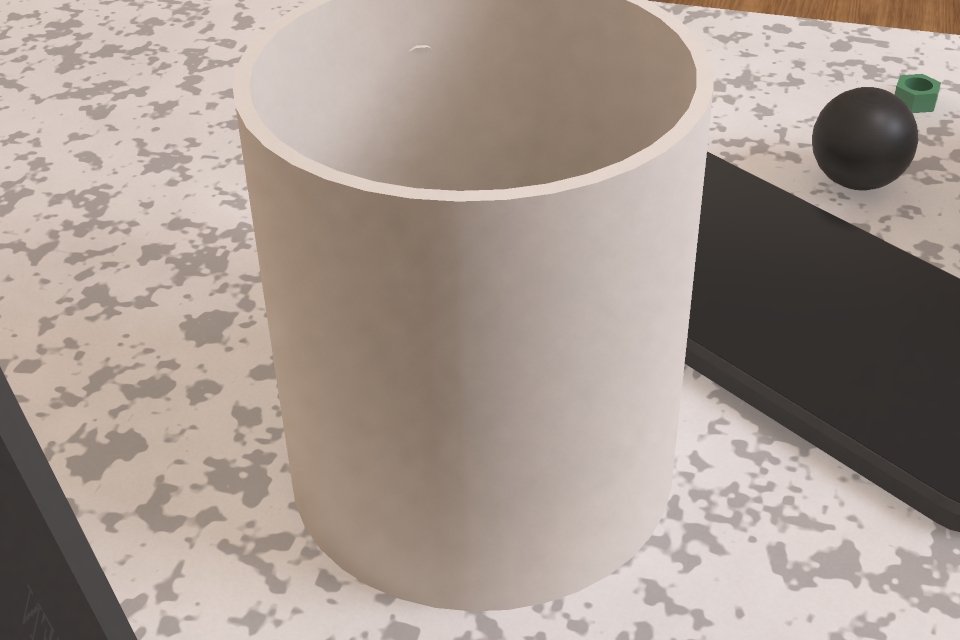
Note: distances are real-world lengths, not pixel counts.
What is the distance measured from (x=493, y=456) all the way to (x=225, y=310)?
130 millimetres

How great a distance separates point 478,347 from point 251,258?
0.155 metres

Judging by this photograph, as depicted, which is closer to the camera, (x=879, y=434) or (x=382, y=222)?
(x=382, y=222)

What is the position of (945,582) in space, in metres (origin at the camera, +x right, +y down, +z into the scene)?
(0.096, 0.054, 0.276)

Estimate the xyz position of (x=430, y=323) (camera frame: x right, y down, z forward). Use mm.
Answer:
(-8, 1, 225)

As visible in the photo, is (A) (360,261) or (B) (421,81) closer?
(A) (360,261)

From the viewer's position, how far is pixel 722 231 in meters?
0.361

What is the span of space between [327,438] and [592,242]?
0.231 feet

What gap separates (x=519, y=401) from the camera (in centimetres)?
23.7

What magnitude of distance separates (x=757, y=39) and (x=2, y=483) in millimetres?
362

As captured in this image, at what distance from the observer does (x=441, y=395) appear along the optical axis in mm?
236

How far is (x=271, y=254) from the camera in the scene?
241 millimetres

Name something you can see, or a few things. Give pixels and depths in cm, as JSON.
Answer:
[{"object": "mug", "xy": [477, 311], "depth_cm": 22.3}]

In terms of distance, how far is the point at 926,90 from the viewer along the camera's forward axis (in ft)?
1.403

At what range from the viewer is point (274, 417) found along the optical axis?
31.8cm

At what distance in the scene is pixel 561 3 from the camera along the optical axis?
27.4 centimetres

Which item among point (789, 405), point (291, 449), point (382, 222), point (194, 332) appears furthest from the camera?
point (194, 332)

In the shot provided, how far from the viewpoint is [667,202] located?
22.8 cm
